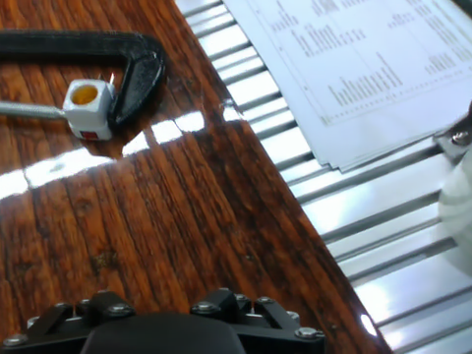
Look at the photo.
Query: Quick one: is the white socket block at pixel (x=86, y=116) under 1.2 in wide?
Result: No
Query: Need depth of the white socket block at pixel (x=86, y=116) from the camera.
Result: About 0.443 m from the camera.
